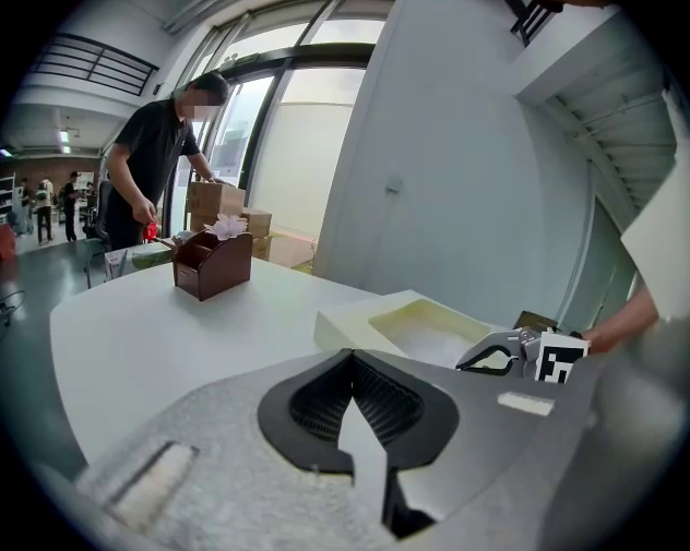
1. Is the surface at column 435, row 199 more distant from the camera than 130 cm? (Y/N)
N
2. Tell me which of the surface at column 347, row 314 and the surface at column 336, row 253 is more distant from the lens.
the surface at column 336, row 253
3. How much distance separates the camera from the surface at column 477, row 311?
99.0 cm
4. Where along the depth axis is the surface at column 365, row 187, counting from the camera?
91.1 cm
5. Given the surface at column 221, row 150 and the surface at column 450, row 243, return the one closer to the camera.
the surface at column 450, row 243
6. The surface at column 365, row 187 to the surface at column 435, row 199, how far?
42.9 cm
